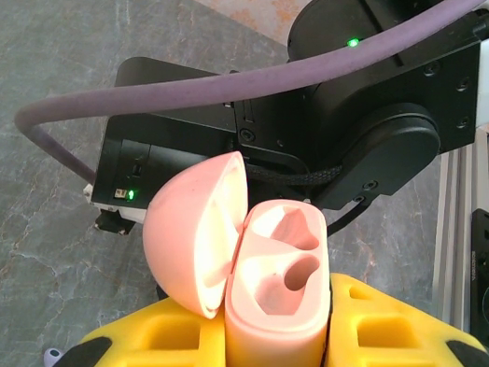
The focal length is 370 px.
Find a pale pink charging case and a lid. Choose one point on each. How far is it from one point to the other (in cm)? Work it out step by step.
Pale pink charging case: at (267, 257), depth ≈ 7.9 cm
Lid: at (196, 213), depth ≈ 6.7 cm
Difference across the image ≈ 1.7 cm
Depth difference = 7.9 − 6.7 = 1.2 cm
Distance = √(difference across the image² + depth difference²) = √(1.7² + 1.2²) = 2.1 cm
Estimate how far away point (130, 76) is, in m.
0.148
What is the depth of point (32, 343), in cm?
27.1
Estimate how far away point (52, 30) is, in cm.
49.6
